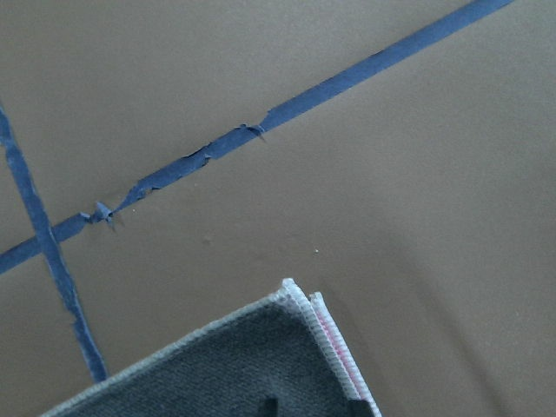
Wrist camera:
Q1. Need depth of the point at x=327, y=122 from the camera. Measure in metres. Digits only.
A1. 0.211

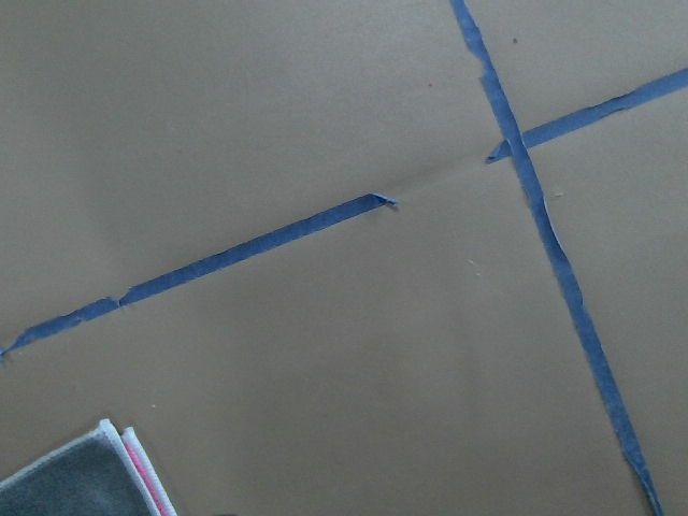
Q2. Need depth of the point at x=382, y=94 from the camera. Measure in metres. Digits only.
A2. 0.307

